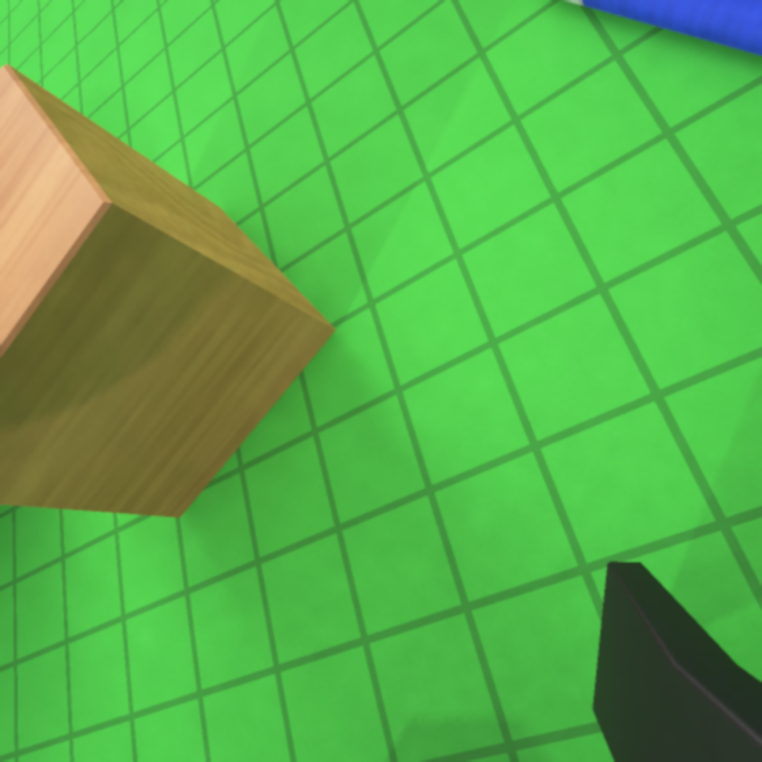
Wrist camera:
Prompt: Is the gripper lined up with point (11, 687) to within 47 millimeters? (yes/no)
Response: No.

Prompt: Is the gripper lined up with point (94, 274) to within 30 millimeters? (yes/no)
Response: No.

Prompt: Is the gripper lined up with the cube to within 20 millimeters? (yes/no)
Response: No.

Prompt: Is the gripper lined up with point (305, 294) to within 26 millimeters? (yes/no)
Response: No.

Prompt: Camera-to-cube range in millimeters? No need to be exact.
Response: 96

